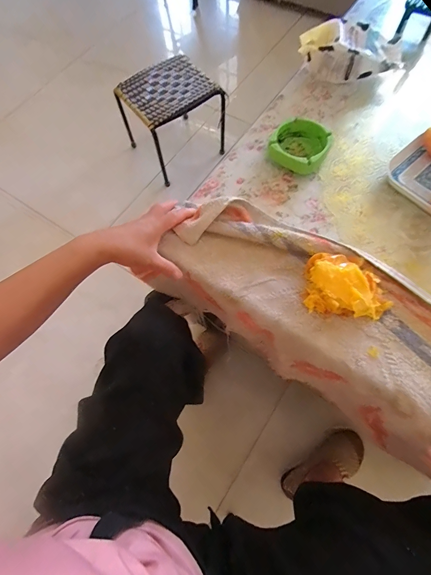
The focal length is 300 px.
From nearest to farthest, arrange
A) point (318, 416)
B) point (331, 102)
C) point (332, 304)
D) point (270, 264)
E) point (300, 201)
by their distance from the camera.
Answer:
point (332, 304)
point (270, 264)
point (300, 201)
point (331, 102)
point (318, 416)

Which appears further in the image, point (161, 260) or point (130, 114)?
point (130, 114)

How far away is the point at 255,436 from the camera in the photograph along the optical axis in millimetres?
842

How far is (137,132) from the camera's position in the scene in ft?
3.946

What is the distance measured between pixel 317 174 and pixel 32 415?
91.8 cm

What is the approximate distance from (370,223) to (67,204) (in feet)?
4.270

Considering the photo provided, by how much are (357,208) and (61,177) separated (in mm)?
1236

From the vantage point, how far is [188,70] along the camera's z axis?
3.330 ft

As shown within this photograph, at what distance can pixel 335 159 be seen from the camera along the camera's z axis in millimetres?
526

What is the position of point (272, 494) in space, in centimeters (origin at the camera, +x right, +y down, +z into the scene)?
(14.7, 53.0, 75.8)

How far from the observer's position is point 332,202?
49.3 cm

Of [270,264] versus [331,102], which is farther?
[331,102]

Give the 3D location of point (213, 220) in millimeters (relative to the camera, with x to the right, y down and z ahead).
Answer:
(-3, -102, 453)

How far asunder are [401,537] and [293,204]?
49.3 cm

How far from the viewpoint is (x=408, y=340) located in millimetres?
396

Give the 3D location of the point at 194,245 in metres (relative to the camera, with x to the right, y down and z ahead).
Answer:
(-0.032, -0.064, 0.461)

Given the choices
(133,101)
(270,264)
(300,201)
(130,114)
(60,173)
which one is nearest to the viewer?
(270,264)

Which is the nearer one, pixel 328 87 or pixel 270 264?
pixel 270 264

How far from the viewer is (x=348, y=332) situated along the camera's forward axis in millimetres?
403

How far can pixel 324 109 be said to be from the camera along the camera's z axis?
57.8 centimetres

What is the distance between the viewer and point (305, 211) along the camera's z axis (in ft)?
1.615

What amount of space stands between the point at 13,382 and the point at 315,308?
0.816 metres

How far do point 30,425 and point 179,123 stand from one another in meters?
1.256
